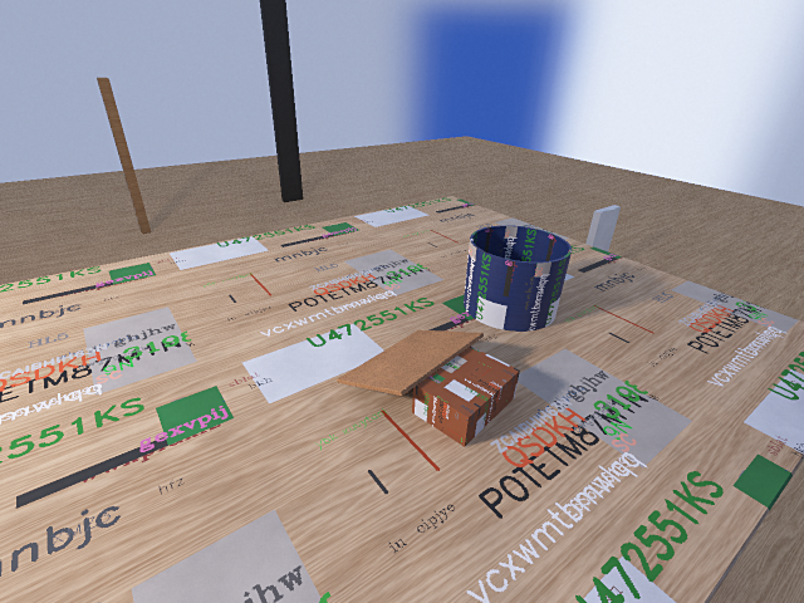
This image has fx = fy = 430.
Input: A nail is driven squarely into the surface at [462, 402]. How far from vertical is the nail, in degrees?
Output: 0
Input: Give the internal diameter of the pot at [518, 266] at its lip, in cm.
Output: 11.9
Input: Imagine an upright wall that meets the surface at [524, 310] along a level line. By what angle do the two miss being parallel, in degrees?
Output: 1
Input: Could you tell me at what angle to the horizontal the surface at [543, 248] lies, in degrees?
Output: 90
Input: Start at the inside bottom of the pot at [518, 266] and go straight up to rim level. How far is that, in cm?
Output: 9.2
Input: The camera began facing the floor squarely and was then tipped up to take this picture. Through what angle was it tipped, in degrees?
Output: 60
